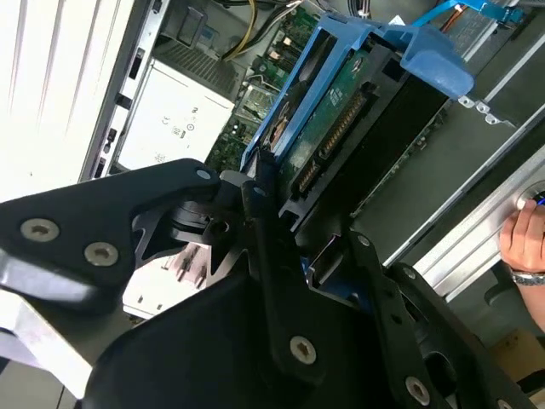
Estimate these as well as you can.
> Find the distance between the surface at 339,188 and the camera.
12.4 centimetres
> Find the distance between the surface at 123,195 and the camera.
8.4 centimetres
> Find the distance between the surface at 291,266 and the camera.
8.5 centimetres
> Find the distance between the surface at 107,203 and the camera.
8.0 centimetres
> Find the distance between the surface at 339,320 and the camera.
8.2 centimetres
